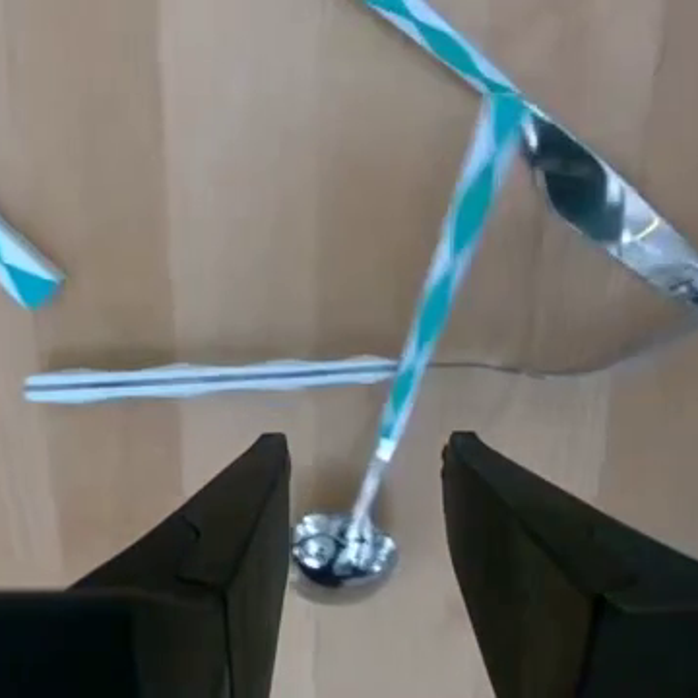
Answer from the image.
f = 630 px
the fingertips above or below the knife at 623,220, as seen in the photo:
Below
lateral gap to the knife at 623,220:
8.3 cm to the right
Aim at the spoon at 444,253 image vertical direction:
Up
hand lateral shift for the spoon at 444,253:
2.8 cm to the right
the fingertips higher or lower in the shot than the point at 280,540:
Higher
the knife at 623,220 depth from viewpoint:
18.1 cm
